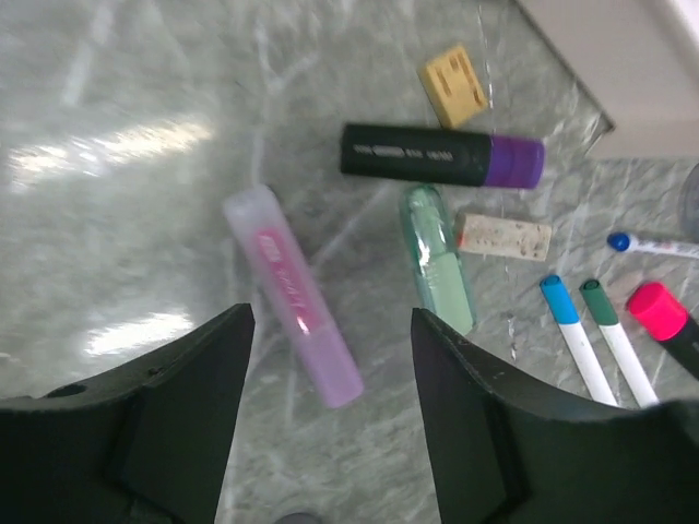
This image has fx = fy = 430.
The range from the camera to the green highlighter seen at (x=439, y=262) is 0.223 metres.
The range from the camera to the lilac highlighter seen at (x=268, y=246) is 0.195 metres.
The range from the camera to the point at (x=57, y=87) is 0.173 metres.
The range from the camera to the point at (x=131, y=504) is 0.072 metres.
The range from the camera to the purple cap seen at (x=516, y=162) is 0.215 metres.
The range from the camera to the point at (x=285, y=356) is 0.225 metres.
